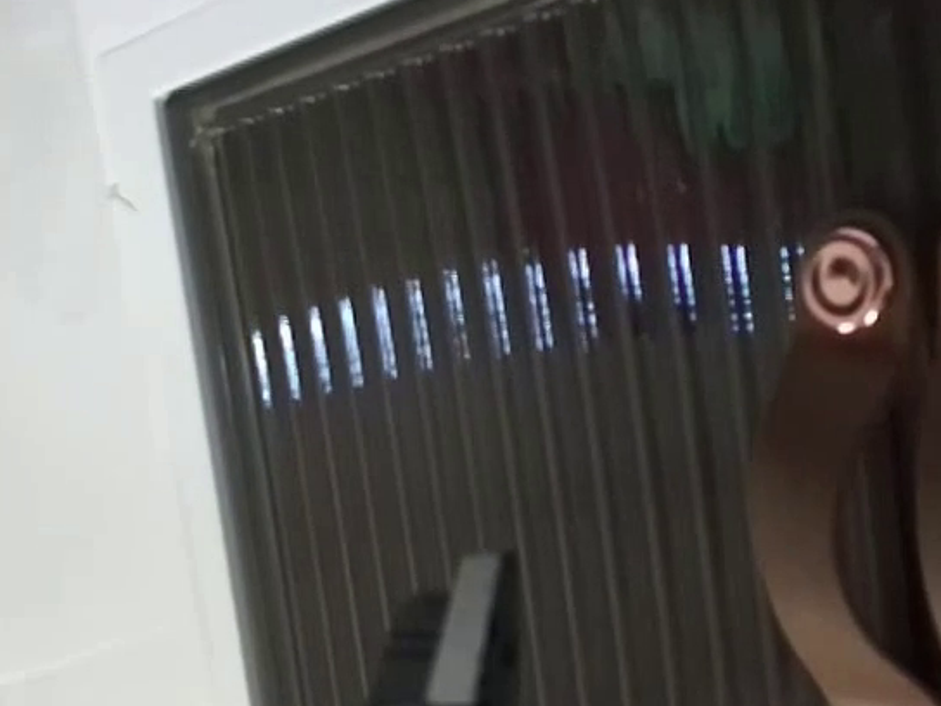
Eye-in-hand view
the copper stud located at (846, 267) width, estimated: 14 mm.
the copper stud located at (846, 267) depth (from camera): 185 mm.
